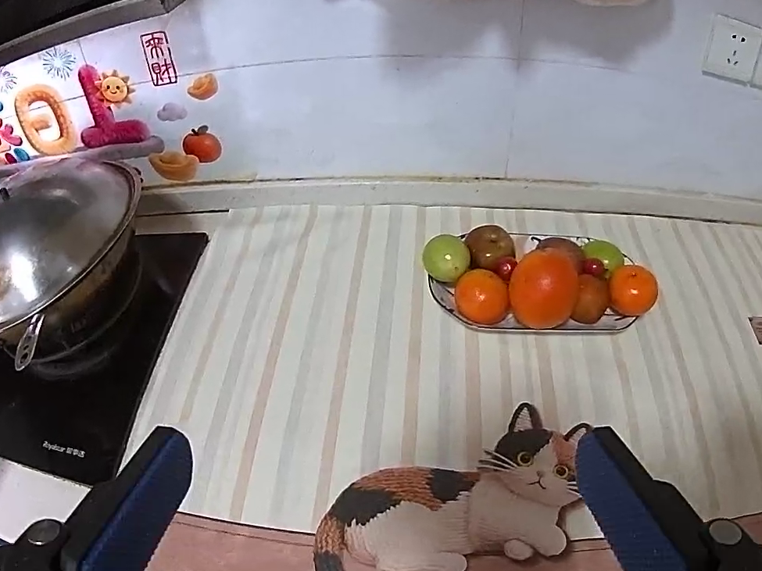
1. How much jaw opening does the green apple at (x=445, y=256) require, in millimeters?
54 mm
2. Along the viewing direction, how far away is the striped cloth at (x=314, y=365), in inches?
20.9 in
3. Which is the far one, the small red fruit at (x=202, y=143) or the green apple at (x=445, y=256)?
the small red fruit
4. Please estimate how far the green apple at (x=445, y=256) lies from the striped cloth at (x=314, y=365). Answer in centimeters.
19.1 cm
